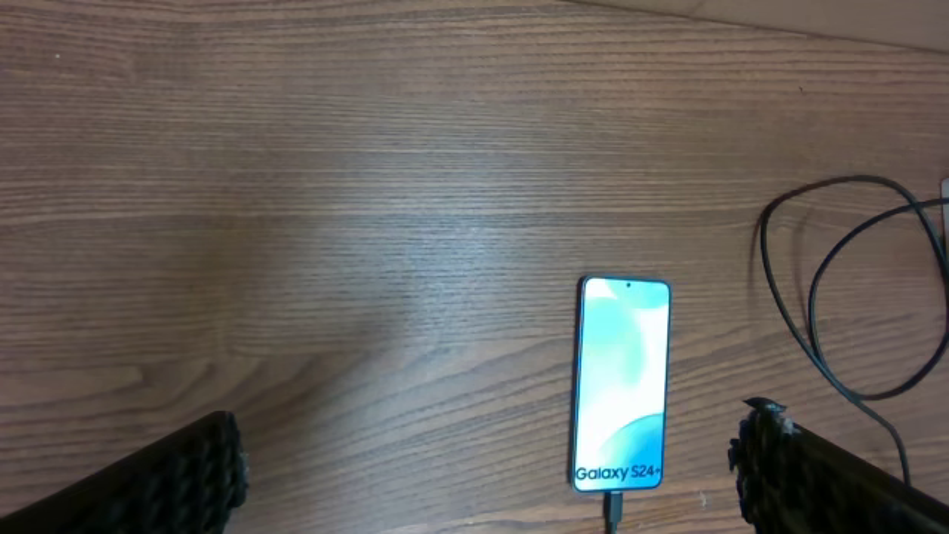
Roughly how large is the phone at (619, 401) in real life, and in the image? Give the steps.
Physical size: about 15.7 cm
Edges: (616, 490), (625, 278)
Size in the image = sqrt((625 - 616)^2 + (490 - 278)^2) = 212 px
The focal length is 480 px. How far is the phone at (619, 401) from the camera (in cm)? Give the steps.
Distance = focal length * physical size / size in the image = 480 * 15.7 / 212 = 35.5 cm
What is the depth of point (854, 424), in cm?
42.9
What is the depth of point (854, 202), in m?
0.437
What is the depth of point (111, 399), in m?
0.278
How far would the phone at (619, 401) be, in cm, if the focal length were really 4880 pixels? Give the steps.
Distance = focal length * physical size / size in the image = 4880 * 15.7 / 212 = 361.4 cm
